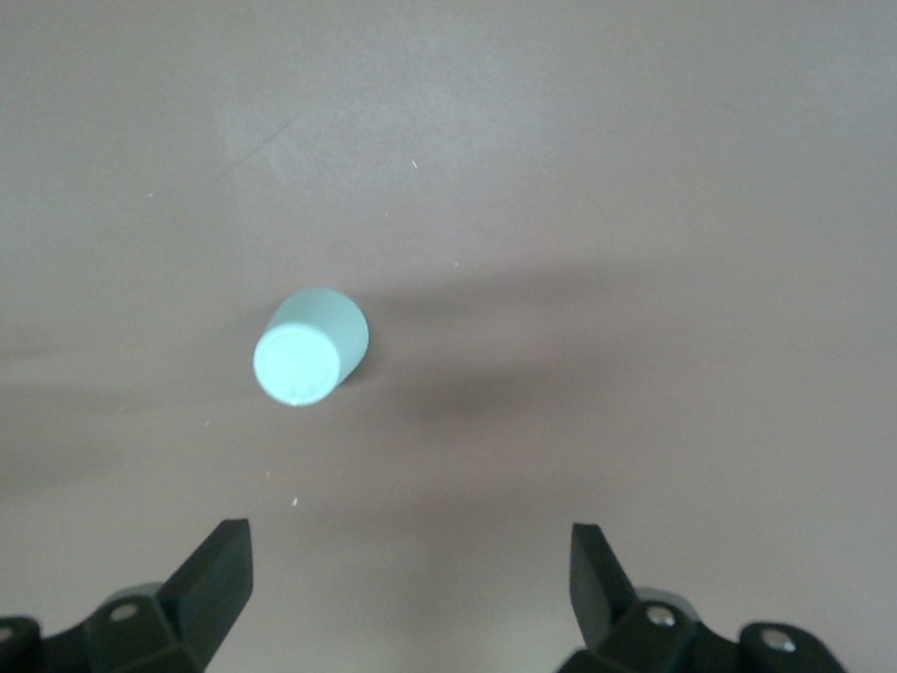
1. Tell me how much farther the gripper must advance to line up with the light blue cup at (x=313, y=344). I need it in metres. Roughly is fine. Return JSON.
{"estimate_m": 0.19}
